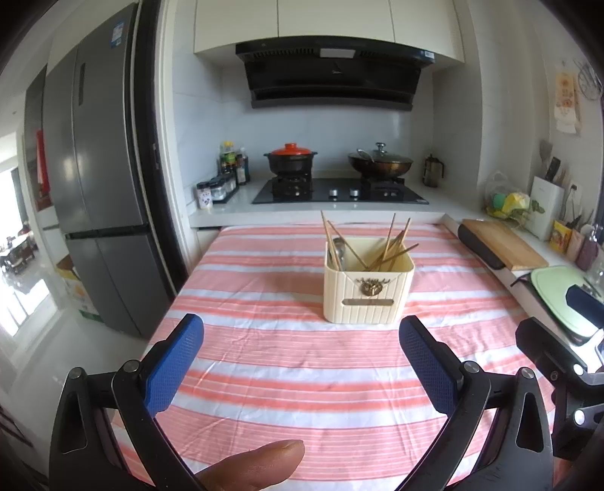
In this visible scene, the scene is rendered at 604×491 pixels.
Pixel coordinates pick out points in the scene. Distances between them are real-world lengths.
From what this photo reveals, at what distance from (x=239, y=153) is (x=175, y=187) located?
2.001 feet

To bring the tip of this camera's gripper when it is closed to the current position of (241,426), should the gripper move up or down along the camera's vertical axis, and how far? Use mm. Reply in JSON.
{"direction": "down", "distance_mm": 220}

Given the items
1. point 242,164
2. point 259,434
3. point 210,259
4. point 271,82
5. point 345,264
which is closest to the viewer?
point 259,434

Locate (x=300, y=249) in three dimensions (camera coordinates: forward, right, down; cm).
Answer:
(69.8, 0.1, -0.2)

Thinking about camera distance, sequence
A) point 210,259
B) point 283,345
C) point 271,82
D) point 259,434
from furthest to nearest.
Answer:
point 271,82 > point 210,259 > point 283,345 > point 259,434

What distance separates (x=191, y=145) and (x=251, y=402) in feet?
3.12

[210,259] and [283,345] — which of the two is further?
[210,259]

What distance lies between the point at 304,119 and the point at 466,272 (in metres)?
1.13

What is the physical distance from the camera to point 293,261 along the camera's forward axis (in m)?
0.64

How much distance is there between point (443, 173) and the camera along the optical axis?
1106 millimetres

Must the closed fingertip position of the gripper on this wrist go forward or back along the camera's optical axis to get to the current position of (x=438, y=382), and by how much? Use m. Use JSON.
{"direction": "back", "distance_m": 0.063}

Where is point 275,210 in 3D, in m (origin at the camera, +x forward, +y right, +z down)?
(0.854, -0.092, -0.147)

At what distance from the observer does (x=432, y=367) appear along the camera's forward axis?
0.07 m

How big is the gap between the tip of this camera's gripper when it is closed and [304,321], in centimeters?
33.5

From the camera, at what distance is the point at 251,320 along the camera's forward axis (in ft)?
1.49

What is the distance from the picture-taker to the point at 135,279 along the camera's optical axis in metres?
0.96

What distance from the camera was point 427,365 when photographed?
76 millimetres

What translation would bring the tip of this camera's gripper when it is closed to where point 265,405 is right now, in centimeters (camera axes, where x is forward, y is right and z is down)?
(16.4, -5.2, 19.9)

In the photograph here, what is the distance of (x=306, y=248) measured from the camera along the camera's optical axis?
0.70m

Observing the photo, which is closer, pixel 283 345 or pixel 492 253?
pixel 283 345

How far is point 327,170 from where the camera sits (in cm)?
131.6

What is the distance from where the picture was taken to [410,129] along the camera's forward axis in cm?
115.9

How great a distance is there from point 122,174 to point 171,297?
619 mm

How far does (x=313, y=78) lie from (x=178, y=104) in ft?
2.18

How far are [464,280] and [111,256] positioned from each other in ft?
4.80

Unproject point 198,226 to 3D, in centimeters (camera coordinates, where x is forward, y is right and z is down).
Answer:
(87.7, -41.2, -9.4)

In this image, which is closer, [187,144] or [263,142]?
[187,144]
